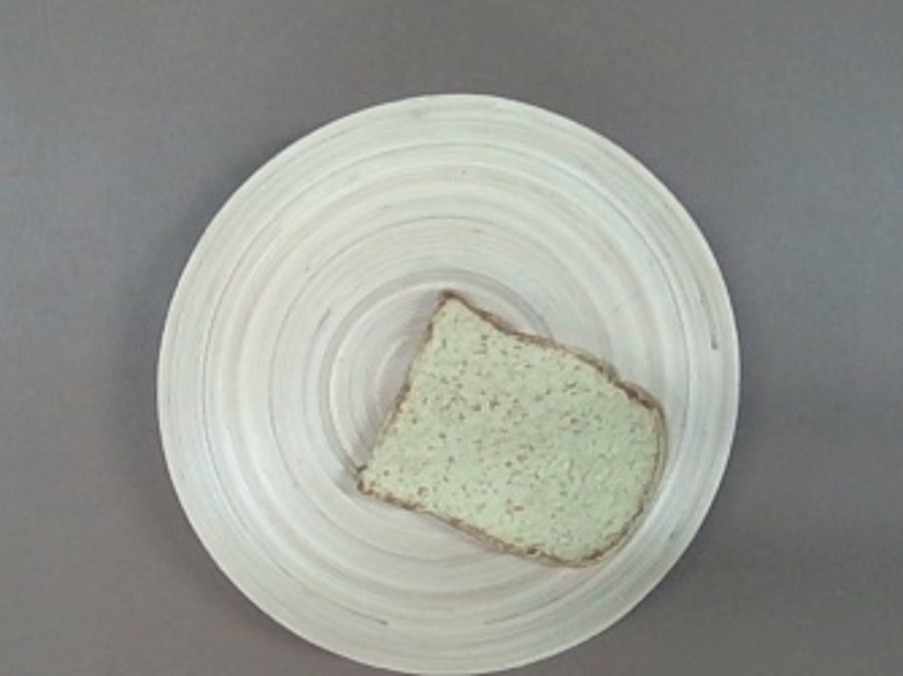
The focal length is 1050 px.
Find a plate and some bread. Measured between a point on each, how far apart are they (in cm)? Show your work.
Plate: at (496, 201), depth ≈ 54.6 cm
Bread: at (515, 439), depth ≈ 55.6 cm
Gap across the image ≈ 12.4 cm
Depth gap = 55.6 − 54.6 = 1.0 cm
Straight-line distance = √(gap across the image² + depth gap²) = √(12.4² + 1.0²) = 12.4 cm
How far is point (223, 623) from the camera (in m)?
0.609
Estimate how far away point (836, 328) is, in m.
0.578
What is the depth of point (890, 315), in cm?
57.6
